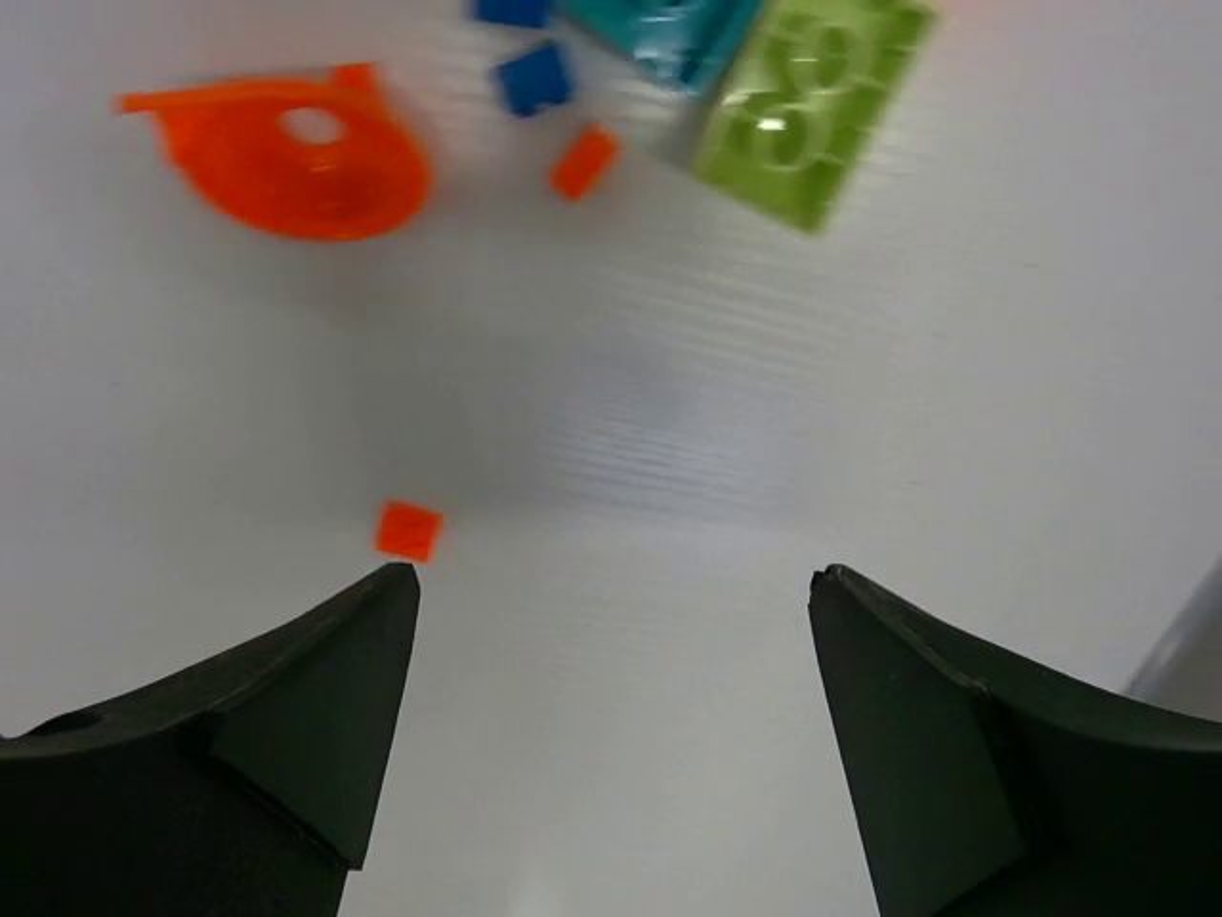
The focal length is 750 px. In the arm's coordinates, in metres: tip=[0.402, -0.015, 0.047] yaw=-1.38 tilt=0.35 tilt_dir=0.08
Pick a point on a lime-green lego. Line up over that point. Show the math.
Lime-green lego: at (816, 75)
Spot straight below the gripper: (603, 431)
Error right in the picture ~ 0.043 m
Error up in the picture ~ 0.086 m
Picture right, in the arm's axes = (cos(yaw), sin(yaw)) = (cos(-1.38), sin(-1.38)) = (0.190, -0.982)
Picture up, in the arm's axes = (-sin(yaw), cos(yaw)) = (0.982, 0.190)
Move = error right * picture right + error up * picture up = 0.043 * (0.190, -0.982) + 0.086 * (0.982, 0.190) = (0.093, -0.026) m
New position = tip + move = (0.402, -0.015) + (0.093, -0.026) = (0.495, -0.041) m
Length of the move = sqrt(0.093**2 + (-0.026)**2) = 0.097 m
Lined up to begin with (within 0.02 m)? 0.097 >= 0.02, so no
